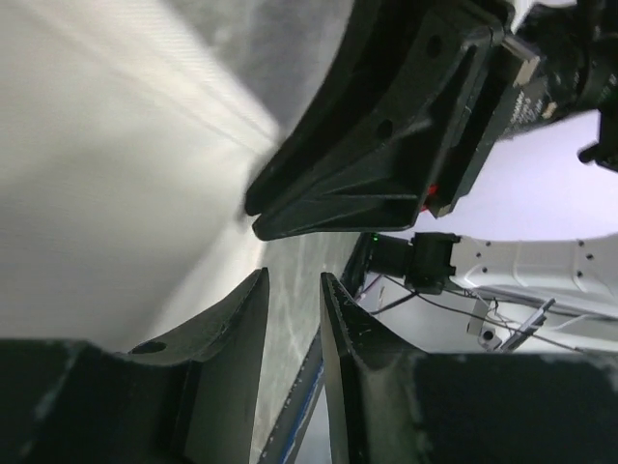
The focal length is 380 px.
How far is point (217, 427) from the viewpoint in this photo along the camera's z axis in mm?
73

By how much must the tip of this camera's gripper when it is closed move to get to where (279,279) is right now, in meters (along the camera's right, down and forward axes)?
(-0.015, 0.016, 0.128)

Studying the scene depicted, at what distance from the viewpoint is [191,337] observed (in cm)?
8.1

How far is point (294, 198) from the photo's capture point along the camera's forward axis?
0.554ft

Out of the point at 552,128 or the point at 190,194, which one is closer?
the point at 190,194

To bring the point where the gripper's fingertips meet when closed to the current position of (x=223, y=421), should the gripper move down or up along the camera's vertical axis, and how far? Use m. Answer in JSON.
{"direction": "down", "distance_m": 0.021}

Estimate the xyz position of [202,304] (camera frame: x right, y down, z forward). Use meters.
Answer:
(-0.049, 0.032, 0.176)

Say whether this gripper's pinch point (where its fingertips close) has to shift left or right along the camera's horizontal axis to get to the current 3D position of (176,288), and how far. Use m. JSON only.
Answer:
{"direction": "left", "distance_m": 0.048}

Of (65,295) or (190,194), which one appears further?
(190,194)

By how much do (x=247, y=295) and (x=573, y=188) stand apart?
0.80m

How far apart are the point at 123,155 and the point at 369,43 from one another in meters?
0.10

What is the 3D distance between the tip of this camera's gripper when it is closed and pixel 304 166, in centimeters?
6.4

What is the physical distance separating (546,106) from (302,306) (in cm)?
24.7

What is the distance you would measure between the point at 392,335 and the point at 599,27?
0.582 ft

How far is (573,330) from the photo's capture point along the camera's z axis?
83.0 centimetres

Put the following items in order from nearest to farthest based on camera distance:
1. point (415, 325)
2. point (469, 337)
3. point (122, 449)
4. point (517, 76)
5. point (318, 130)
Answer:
1. point (122, 449)
2. point (517, 76)
3. point (318, 130)
4. point (469, 337)
5. point (415, 325)

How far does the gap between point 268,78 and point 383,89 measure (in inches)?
2.62

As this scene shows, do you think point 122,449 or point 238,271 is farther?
point 238,271

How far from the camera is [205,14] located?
0.14 m

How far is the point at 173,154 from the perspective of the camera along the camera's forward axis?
13.5cm

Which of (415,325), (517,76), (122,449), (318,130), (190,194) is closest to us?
(122,449)

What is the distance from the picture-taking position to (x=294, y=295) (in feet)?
1.04

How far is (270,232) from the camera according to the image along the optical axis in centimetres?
17.9

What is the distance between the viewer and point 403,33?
0.15 metres

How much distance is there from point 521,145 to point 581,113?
0.58 metres

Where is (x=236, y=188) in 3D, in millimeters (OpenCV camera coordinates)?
(-35, -23, 186)

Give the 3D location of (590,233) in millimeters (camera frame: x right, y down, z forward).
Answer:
(556, -2, 734)
